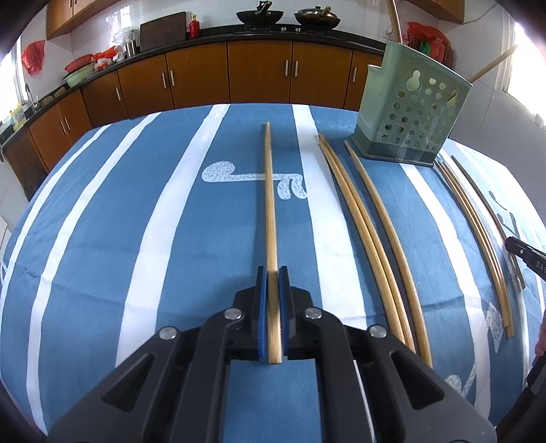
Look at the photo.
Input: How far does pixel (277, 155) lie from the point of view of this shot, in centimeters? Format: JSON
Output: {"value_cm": 21.6}
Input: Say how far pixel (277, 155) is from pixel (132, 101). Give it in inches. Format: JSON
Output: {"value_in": 57.1}
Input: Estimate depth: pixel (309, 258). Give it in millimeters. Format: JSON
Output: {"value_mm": 140}
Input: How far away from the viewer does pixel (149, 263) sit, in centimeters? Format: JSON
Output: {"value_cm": 13.2}
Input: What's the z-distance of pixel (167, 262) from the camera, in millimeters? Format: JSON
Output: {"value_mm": 134}
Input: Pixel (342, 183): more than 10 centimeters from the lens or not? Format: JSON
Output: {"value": true}
